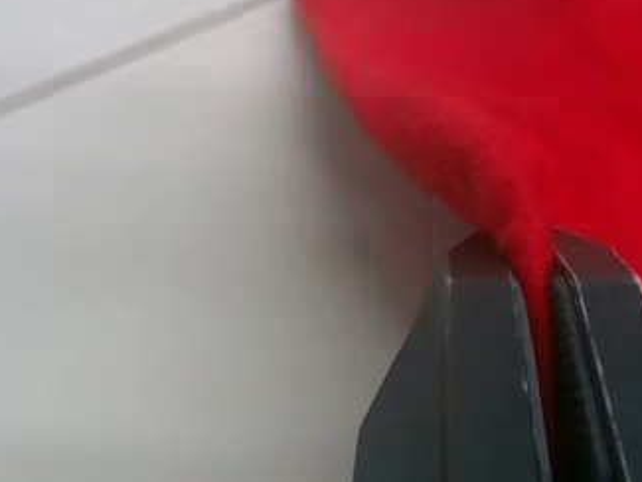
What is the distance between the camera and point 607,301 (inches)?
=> 2.6 inches.
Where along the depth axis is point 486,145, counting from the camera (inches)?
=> 3.7 inches.
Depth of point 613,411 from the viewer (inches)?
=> 2.3 inches.
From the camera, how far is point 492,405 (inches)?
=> 2.4 inches.
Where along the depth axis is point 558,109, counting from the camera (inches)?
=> 4.8 inches.
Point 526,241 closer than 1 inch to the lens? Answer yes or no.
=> No.
